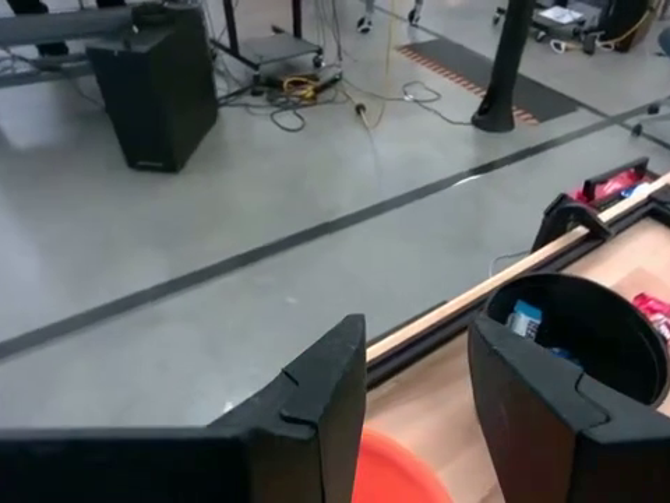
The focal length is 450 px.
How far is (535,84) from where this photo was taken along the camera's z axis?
3092 millimetres

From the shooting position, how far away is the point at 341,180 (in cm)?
218.7

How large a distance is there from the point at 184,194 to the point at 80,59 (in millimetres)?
1120

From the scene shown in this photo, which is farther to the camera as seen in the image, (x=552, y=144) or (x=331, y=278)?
(x=552, y=144)

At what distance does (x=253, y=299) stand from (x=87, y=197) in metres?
1.00

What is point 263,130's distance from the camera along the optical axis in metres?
2.54

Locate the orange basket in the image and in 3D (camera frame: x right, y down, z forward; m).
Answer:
(394, 468), at (0.035, 0.126, 0.257)

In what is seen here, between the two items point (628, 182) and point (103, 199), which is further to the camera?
point (103, 199)

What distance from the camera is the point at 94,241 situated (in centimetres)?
187.4

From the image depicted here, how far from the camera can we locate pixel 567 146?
2.46 meters

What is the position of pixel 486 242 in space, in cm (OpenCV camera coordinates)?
(63.7, -3.8, 184.6)

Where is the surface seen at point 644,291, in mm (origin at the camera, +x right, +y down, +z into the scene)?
(387, 50, 528)

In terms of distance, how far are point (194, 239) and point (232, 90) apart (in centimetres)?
132.2

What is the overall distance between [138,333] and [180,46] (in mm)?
1290

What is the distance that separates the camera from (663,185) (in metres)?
0.67

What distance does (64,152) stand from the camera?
234.2 cm

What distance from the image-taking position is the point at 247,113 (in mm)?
2674

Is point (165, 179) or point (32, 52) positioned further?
point (32, 52)
